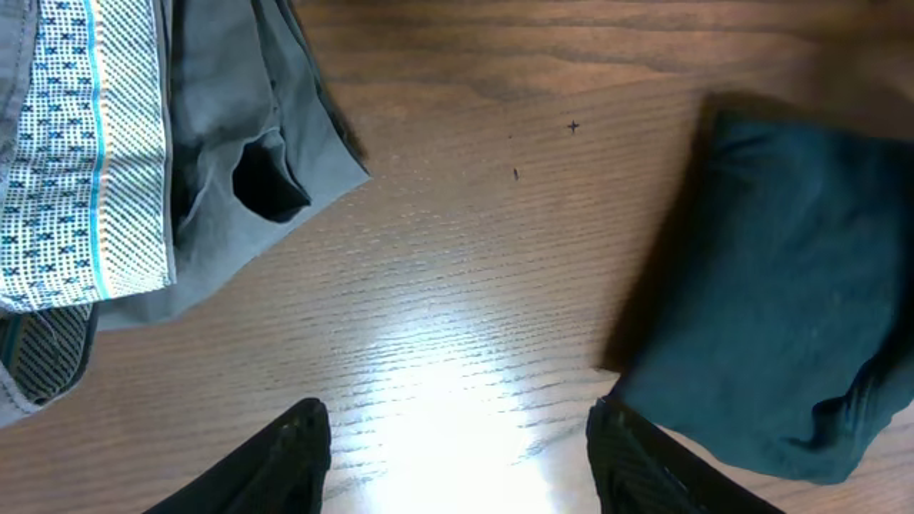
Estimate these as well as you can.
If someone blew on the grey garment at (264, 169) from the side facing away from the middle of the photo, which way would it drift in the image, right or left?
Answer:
right
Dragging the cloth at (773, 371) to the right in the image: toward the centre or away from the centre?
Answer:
away from the centre
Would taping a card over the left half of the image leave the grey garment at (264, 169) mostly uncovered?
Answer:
no
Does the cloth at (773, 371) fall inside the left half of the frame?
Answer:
no
